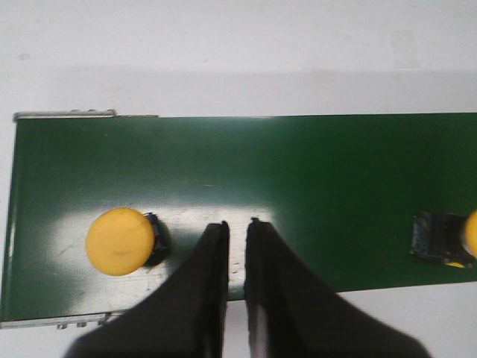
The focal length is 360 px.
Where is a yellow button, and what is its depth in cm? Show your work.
Location: (120, 240)
Edge pixels: (102, 214), (137, 268)
Size in the image = √((137 - 102)² + (268 - 214)²) = 64 px
True size ≈ 4.1 cm
Depth = focal length · true size / size in the image = 360 · 4.1 / 64 = 23.1 cm
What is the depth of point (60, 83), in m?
0.364
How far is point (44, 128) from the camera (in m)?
0.287
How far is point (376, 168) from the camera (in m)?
0.310
